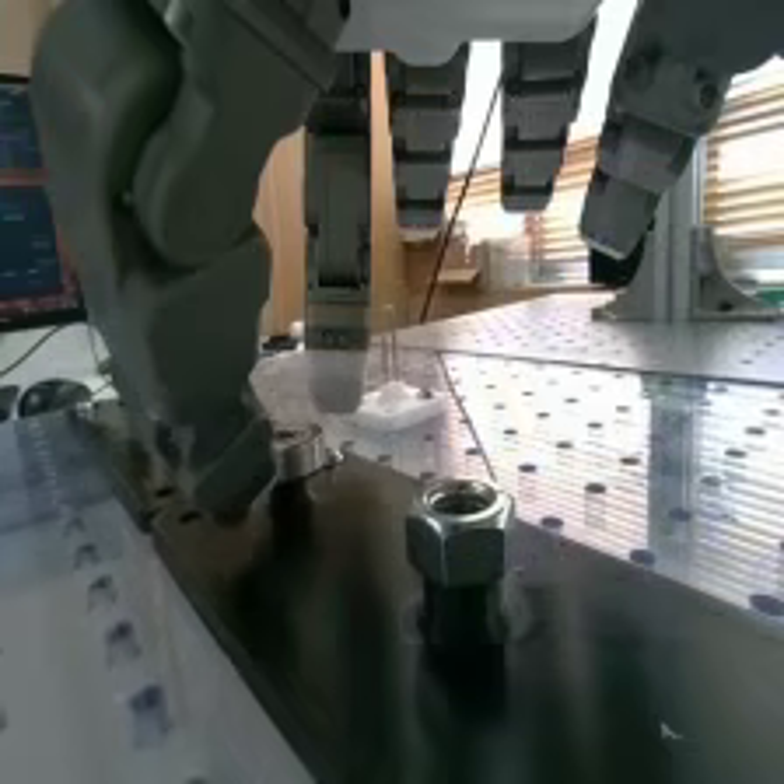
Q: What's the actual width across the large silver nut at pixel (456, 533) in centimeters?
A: Approximately 1.7 cm.
